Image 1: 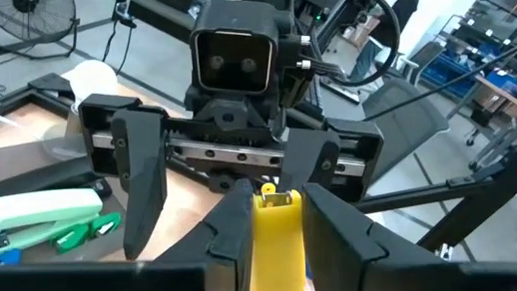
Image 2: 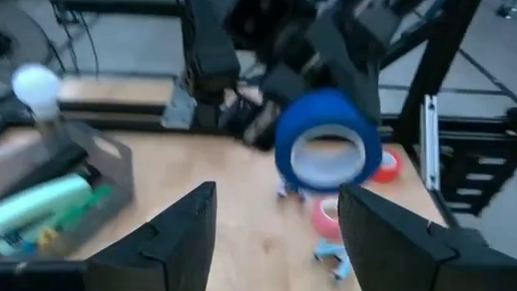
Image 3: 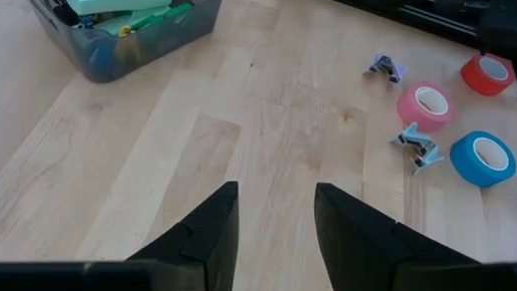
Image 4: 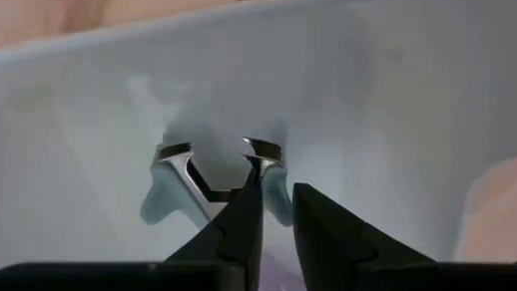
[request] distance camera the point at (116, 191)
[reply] ~14.5 cm.
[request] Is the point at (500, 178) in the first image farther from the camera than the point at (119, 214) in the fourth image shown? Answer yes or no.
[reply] Yes.
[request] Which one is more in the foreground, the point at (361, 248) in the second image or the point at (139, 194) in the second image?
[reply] The point at (361, 248) in the second image.
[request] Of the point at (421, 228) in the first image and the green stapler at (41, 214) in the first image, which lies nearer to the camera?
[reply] The green stapler at (41, 214) in the first image.
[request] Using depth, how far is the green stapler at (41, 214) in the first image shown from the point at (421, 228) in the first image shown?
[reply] ~279.9 cm.
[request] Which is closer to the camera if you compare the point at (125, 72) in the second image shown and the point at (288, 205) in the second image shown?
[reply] The point at (288, 205) in the second image shown.
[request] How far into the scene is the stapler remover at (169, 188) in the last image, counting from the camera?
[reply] ~13.0 cm.
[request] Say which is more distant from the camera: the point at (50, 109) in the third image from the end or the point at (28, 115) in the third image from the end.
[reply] The point at (28, 115) in the third image from the end.
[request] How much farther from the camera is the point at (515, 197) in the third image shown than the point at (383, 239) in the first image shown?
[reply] 31.3 cm.
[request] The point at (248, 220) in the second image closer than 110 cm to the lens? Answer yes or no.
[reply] Yes.
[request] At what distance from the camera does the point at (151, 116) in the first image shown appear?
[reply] ~18.1 cm.
